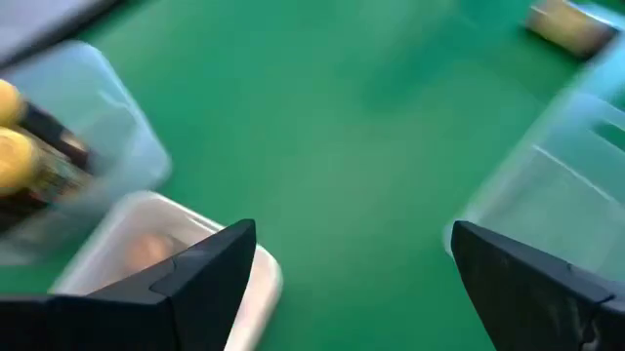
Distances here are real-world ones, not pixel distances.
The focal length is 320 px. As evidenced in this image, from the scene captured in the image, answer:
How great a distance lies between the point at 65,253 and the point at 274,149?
0.751 feet

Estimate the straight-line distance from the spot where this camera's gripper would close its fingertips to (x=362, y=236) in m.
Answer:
0.218

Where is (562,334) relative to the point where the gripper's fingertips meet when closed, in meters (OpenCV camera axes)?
(0.035, 0.010, -0.052)

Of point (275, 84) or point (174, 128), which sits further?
point (275, 84)

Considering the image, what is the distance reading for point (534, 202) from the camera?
0.339 meters

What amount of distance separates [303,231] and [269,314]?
83 mm

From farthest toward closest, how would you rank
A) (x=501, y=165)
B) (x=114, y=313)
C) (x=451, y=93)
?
(x=451, y=93), (x=501, y=165), (x=114, y=313)

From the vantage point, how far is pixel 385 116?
374 millimetres

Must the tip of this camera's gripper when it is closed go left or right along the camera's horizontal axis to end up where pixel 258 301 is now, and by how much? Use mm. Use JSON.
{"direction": "left", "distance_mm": 61}

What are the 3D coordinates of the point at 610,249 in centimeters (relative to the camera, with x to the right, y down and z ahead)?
(30.3, 7.2, 32.1)

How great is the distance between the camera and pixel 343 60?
40.4 cm

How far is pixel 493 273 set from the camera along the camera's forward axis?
7.8 centimetres

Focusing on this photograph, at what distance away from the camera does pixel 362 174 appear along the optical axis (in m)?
0.346

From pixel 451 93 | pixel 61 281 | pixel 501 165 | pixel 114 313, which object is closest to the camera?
pixel 114 313

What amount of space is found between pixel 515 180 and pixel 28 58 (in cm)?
60.1

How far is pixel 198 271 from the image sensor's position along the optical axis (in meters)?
0.067

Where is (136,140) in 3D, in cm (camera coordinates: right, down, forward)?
(-20.0, -4.2, 35.1)

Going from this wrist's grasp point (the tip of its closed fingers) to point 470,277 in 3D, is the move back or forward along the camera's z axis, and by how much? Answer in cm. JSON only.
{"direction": "back", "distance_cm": 2.2}

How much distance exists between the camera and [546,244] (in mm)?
322

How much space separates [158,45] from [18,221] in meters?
0.255

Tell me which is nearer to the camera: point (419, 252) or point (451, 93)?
point (419, 252)

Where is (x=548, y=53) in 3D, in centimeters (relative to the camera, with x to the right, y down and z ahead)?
(31.3, -16.9, 42.1)

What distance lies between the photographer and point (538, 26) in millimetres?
418

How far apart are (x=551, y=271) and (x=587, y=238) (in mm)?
348

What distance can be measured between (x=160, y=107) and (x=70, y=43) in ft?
0.539

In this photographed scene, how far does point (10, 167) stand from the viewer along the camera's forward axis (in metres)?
0.230
